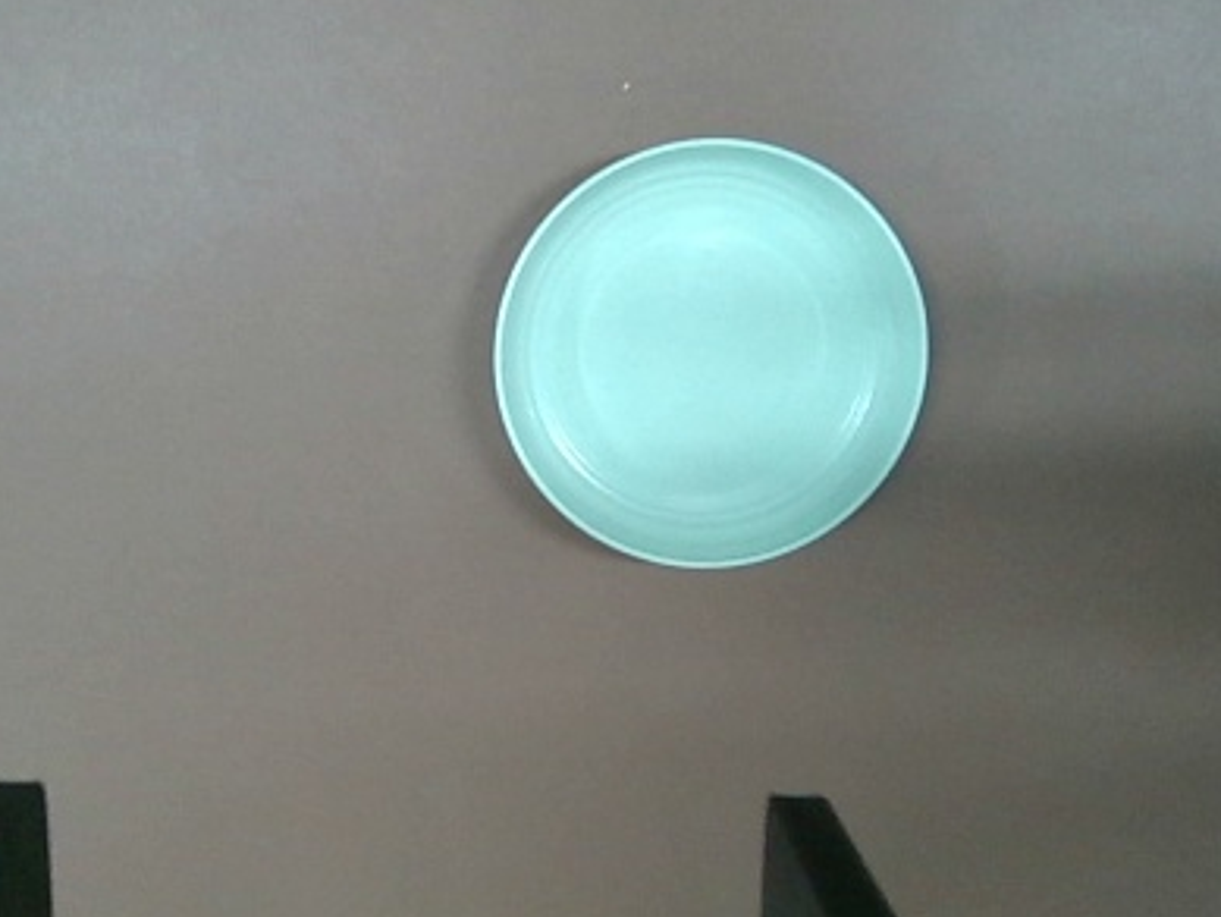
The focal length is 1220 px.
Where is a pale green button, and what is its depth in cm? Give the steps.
Pixel: (714, 318)
Edge pixels: (497, 353), (927, 353)
Size in pixels = 927 − 497 = 430 px
Real size ≈ 18.2 cm
Depth = focal length × real size ÷ size in pixels = 1220 × 18.2 ÷ 430 = 51.6 cm
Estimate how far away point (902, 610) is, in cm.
54.8
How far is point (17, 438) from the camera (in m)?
0.55
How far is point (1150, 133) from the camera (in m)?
0.51
